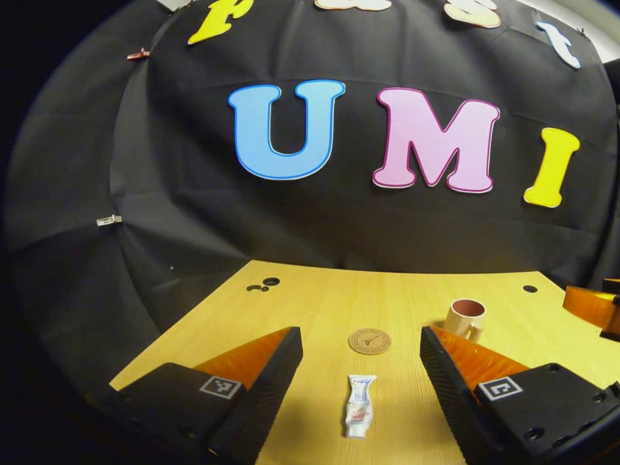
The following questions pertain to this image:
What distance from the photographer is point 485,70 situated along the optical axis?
0.390 meters

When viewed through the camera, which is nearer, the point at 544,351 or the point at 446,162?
the point at 544,351

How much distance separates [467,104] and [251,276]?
33.79 inches

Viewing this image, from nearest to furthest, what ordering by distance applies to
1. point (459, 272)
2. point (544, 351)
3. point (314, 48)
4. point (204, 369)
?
point (204, 369) → point (544, 351) → point (314, 48) → point (459, 272)

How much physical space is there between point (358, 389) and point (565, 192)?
877 millimetres

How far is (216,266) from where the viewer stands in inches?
33.23

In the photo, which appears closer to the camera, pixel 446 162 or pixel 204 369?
pixel 204 369

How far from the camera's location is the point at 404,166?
57.9 cm

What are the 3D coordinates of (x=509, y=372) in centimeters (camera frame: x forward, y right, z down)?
(6.7, 8.8, 8.0)

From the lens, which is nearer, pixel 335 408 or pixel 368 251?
pixel 335 408

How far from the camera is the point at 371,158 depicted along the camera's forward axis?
59.5 centimetres

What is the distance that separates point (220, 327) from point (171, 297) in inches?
15.25

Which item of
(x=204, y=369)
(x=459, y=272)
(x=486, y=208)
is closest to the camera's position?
(x=204, y=369)

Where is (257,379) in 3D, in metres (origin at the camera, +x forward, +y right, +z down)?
(0.097, -0.030, 0.080)

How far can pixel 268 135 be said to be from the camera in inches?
24.50

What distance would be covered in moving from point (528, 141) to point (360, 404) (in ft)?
2.746

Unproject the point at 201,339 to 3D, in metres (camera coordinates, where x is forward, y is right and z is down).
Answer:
(0.458, -0.256, 0.265)

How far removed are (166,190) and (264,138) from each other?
42.3cm

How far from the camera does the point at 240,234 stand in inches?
31.92

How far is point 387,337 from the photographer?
463 mm

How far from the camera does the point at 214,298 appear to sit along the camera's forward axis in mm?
627

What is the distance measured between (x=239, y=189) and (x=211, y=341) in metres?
0.500

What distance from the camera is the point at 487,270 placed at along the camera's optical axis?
64.9cm
